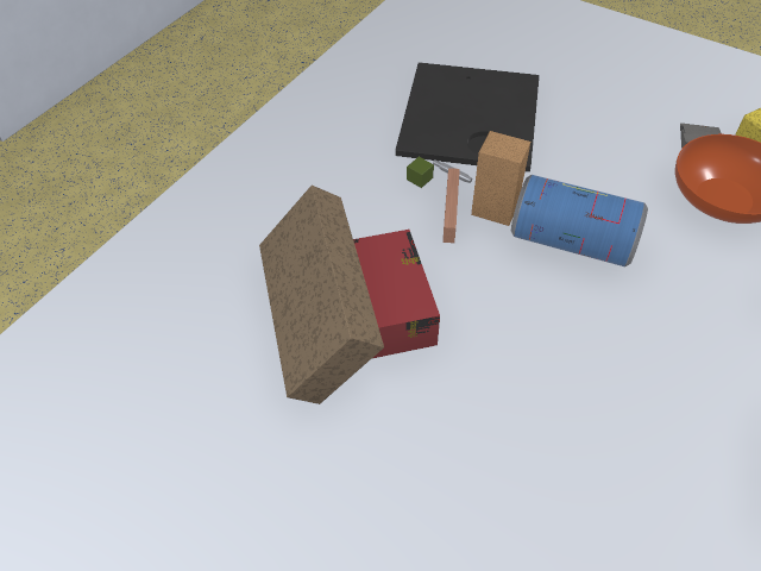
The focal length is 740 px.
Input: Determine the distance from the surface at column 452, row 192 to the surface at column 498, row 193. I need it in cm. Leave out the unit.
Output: 5.4
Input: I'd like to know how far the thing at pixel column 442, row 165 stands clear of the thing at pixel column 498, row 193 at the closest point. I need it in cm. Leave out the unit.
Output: 2.0
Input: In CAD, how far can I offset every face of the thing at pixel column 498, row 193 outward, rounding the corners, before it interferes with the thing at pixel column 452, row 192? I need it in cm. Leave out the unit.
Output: 1.6
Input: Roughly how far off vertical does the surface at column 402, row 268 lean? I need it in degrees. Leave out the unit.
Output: 90
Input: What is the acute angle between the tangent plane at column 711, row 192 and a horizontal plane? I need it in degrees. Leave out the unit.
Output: 0
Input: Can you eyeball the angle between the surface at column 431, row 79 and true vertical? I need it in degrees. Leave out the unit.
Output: 90
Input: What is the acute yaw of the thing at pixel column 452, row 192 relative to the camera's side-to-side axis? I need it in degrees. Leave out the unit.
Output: 84
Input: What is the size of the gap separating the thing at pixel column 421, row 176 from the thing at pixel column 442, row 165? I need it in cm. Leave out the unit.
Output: 1.4
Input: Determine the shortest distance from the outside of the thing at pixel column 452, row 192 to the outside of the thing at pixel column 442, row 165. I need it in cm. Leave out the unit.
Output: 0.5
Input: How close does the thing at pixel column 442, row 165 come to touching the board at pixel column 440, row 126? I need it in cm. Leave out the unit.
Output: 0.5
